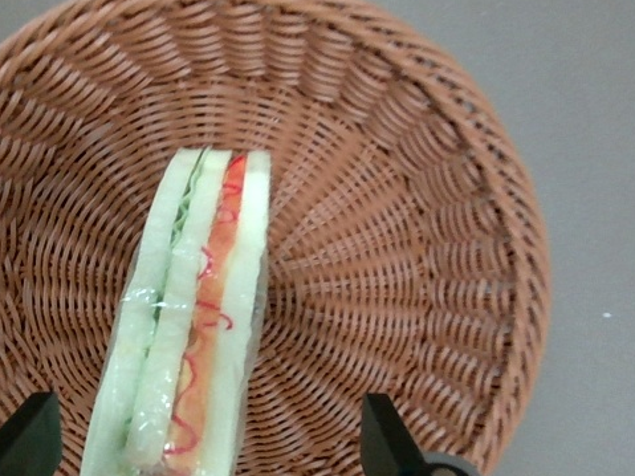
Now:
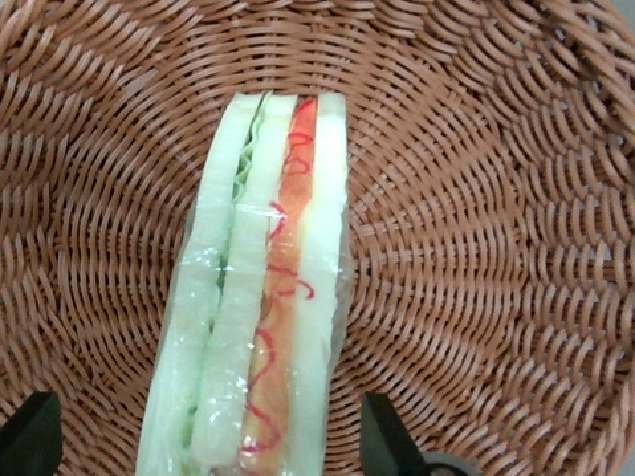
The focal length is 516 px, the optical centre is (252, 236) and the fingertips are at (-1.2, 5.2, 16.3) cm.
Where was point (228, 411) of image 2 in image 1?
[154, 422]
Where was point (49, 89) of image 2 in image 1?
[17, 140]
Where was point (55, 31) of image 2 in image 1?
[22, 94]
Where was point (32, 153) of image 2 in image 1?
[1, 194]
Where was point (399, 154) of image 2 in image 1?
[319, 200]
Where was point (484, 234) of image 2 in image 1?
[392, 268]
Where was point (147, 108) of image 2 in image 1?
[104, 156]
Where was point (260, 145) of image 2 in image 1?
[197, 196]
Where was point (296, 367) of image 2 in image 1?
[212, 387]
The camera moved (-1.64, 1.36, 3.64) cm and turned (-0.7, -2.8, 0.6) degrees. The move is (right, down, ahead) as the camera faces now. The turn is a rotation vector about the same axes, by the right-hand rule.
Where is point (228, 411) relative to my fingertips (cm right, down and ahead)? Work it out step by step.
Match in image 1: (154, 422)
Lens distortion: small
With the camera's turn undone = (154, 422) rotated by (0.7, 2.8, -0.6) degrees = (182, 414)
Shift in x = 182 - 228 = -46 px
Pixels from centre = 182 - 252 = -70 px
Depth = (focal length · move right - pixels from centre · move ahead) / shift = (516 · (-1.64) - (-70) · 3.64) / (-46) = (-846.24 - (-254.8)) / (-46) = -591.44 / (-46) = 12.9 cm
Right of the camera = (x - centre x) · depth / focal length = (228 - 252) · 12.9 / 516 = -0.6 cm
Down from the camera = (y - centre y) · depth / focal length = (411 - 236) · 12.9 / 516 = 4.4 cm
From the fingertips = (right, down, depth) - fingertips = (-0.6, 4.4, 12.9) - (-1.2, 5.2, 16.3) = (0.6, -0.8, -3.4) cm
If I closed now, would that point be between the fingertips? maybe
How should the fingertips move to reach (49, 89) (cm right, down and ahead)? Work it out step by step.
Match in image 1: (17, 140)
Lens distortion: small
With the camera's turn undone = (17, 140) rotated by (0.7, 2.8, -0.6) degrees = (45, 138)
Shift in y = 138 - 89 = 49 px
Pixels from centre = 138 - 236 = -98 px
Depth = (focal length · move down - pixels from centre · move ahead) / shift = (516 · 1.36 - (-98) · 3.64) / 49 = (701.76 - (-356.72)) / 49 = 1058.48 / 49 = 21.6 cm
Right of the camera = (x - centre x) · depth / focal length = (49 - 252) · 21.6 / 516 = -8.5 cm
Down from the camera = (y - centre y) · depth / focal length = (89 - 236) · 21.6 / 516 = -6.2 cm
From the fingertips = (right, down, depth) - fingertips = (-8.5, -6.2, 21.6) - (-1.2, 5.2, 16.3) = (-7.3, -11.4, 5.3) cm
If I closed now, would that point be between the fingertips? no
